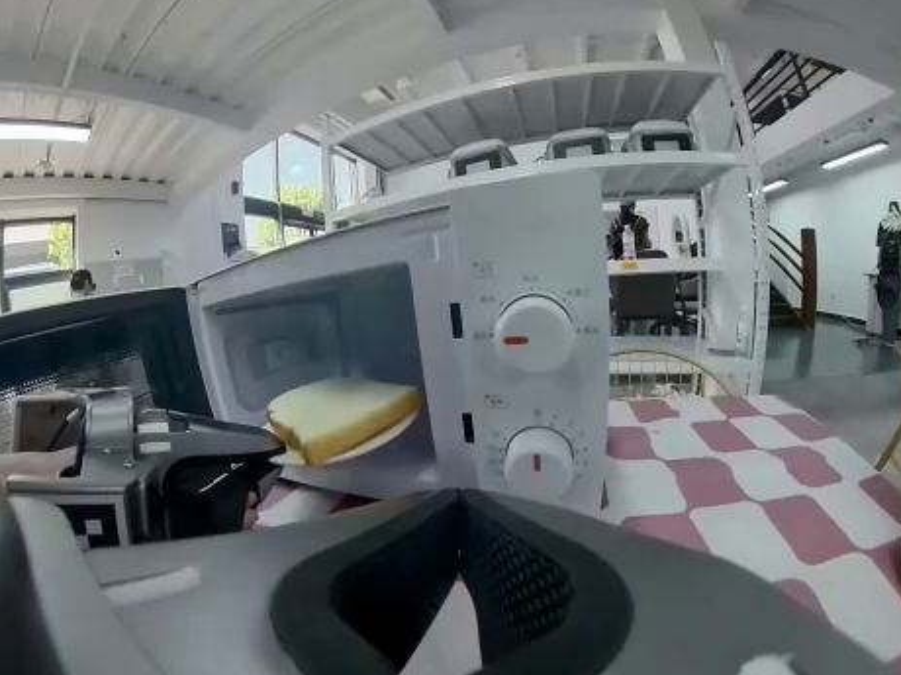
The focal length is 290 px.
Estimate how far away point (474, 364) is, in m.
0.162
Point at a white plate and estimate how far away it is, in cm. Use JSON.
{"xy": [286, 460], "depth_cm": 18.4}
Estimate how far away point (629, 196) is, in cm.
144.4
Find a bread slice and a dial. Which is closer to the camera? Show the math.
Bread slice: at (322, 419), depth ≈ 20.9 cm
Dial: at (535, 335), depth ≈ 13.2 cm
Comparison: 13.2 < 20.9
Closer to the camera: dial
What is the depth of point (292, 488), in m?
0.296
